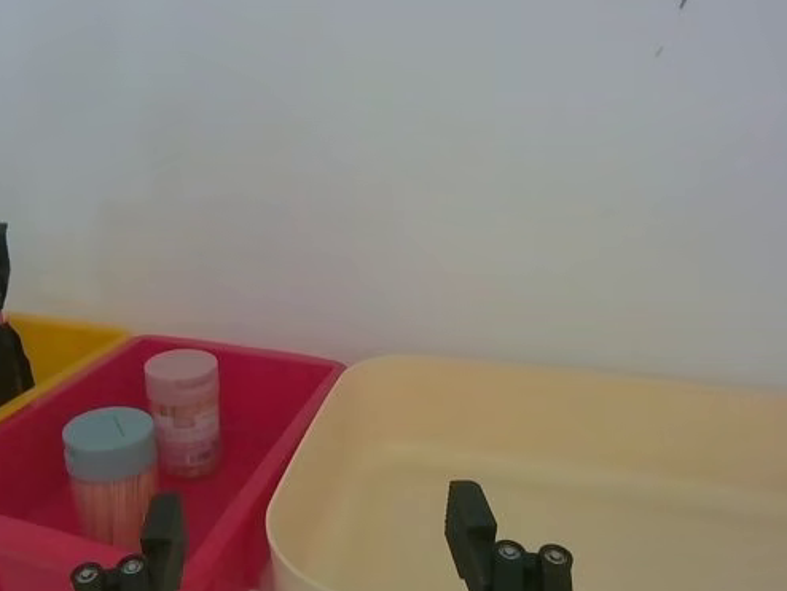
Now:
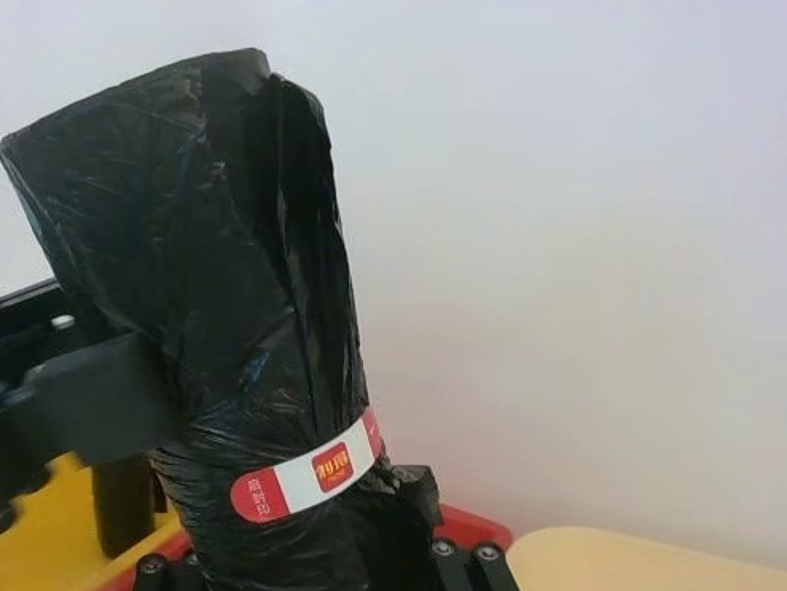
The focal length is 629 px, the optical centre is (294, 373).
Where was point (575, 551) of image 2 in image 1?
[400, 372]
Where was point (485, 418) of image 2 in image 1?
[321, 273]
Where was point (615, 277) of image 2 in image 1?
[415, 130]
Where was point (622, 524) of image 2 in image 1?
[438, 352]
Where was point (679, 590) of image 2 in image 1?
[480, 391]
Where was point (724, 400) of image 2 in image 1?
[505, 230]
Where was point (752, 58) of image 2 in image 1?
out of view
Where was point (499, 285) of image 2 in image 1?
[322, 147]
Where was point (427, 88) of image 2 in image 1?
out of view
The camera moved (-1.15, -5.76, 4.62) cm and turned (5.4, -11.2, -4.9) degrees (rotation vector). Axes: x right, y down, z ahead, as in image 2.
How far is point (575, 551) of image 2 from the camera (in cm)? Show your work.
In image 1: (400, 372)
Lens distortion: small
Corrected for the turn = (400, 372) rotated by (-5.4, 11.2, 4.9) degrees = (530, 448)
Disparity in y = 448 - 551 = -103 px
Pixels from centre = 448 - 373 = 75 px
Depth = (focal length × move down - pixels from centre × move ahead) / disparity = (629 × (-5.76) - 75 × 4.62) / (-103) = (-3623.04 - 346.5) / (-103) = -3969.54 / (-103) = 38.5 cm
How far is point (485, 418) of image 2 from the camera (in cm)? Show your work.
In image 1: (321, 273)
Lens distortion: small
Corrected for the turn = (321, 273) rotated by (-5.4, 11.2, 4.9) degrees = (452, 339)
Disparity in y = 339 - 418 = -79 px
Pixels from centre = 339 - 373 = -34 px
Depth = (focal length × move down - pixels from centre × move ahead) / disparity = (629 × (-5.76) - (-34) × 4.62) / (-79) = (-3623.04 - (-157.08)) / (-79) = -3465.96 / (-79) = 43.9 cm
